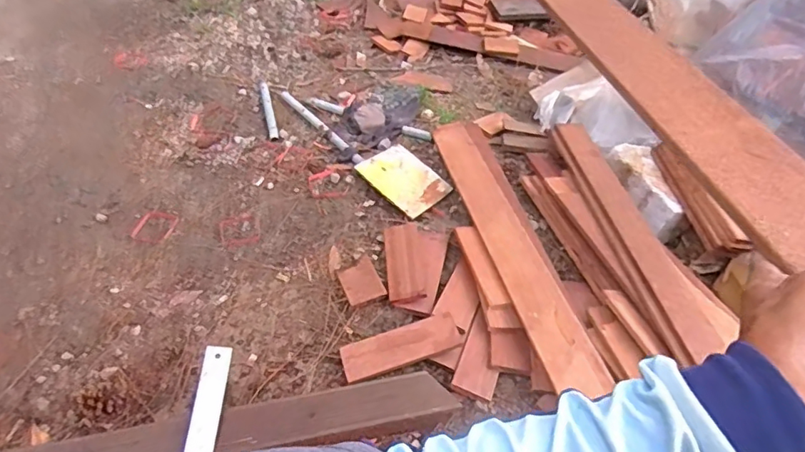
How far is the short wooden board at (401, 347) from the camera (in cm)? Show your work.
Edges: (342, 366), (457, 328)
Actual size ≈ 19.2 cm
Apparent size = √((457 - 342)² + (366 - 328)²) = 121 px
Focal length ≈ 530 px
Distance from the camera = focal length × actual size / apparent size = 530 × 19.2 / 121 = 84.1 cm
